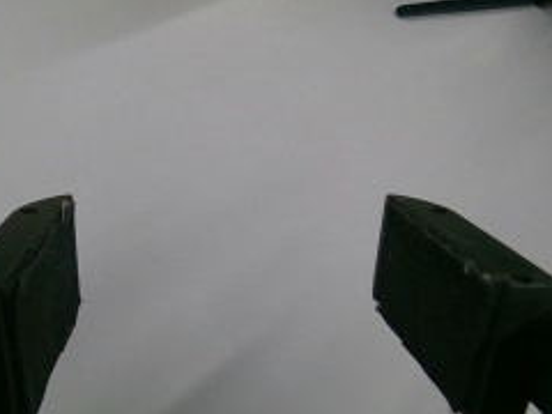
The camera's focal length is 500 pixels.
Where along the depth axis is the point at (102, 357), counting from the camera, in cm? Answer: 14.2 centimetres.
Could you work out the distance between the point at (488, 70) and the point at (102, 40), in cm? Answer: 20.5 centimetres.
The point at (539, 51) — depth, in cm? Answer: 31.9 centimetres.
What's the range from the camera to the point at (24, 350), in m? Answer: 0.070 metres.
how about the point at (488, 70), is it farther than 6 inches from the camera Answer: Yes.
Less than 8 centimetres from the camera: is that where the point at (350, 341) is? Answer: No.
